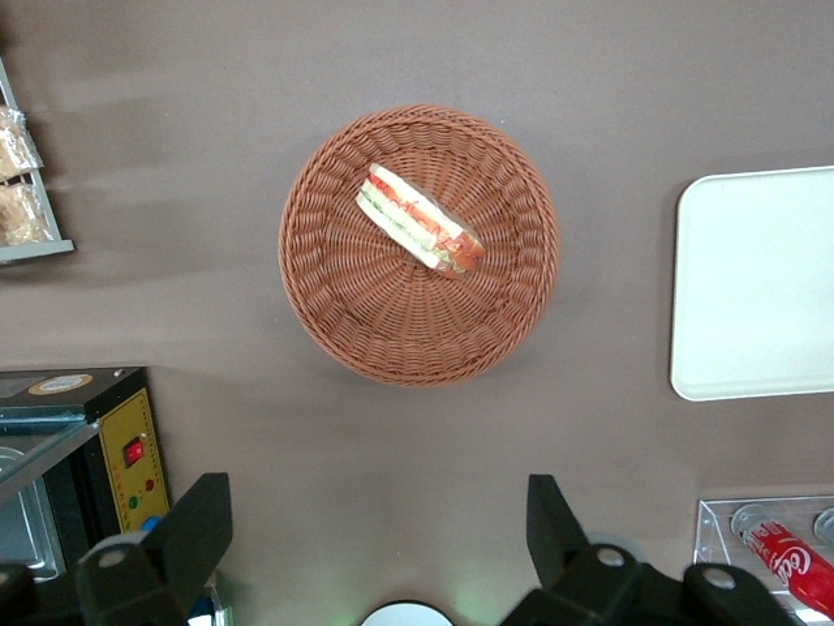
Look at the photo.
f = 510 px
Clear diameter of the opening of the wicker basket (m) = 0.274
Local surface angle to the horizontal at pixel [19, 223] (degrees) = 1
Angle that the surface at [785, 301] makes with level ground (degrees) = 0
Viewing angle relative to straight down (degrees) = 14
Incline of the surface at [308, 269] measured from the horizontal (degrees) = 57
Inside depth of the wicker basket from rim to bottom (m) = 0.046
